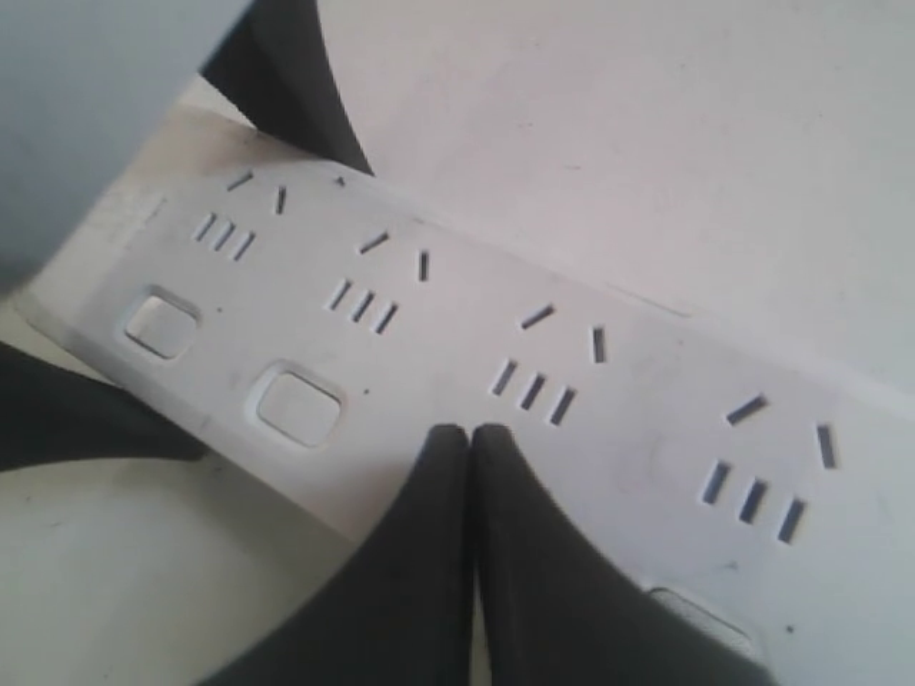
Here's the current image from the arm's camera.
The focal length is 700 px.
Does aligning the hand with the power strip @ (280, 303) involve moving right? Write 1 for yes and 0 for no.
0
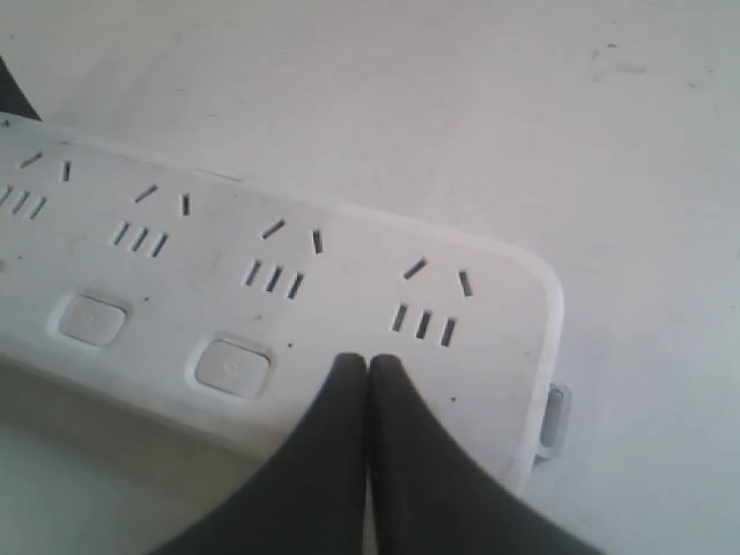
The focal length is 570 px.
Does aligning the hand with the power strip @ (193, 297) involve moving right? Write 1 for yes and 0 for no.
0
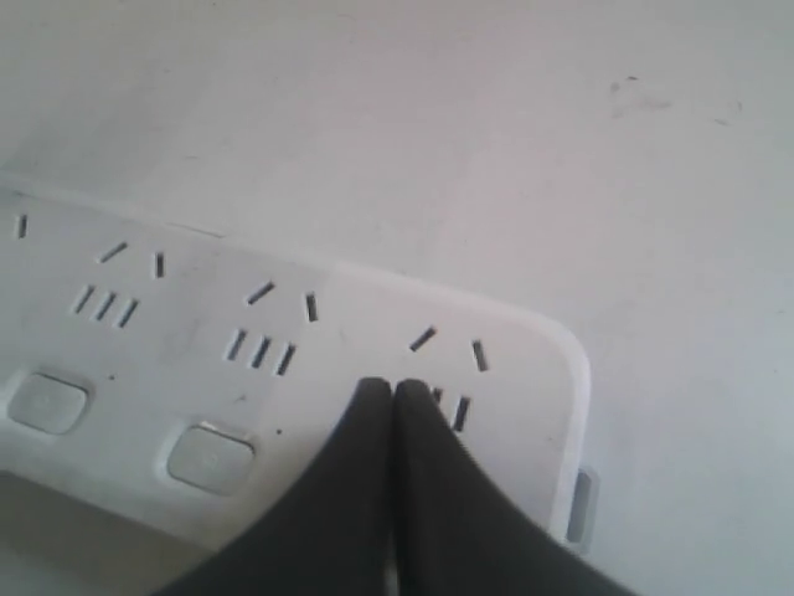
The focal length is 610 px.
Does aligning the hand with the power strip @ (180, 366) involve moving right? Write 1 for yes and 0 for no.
0
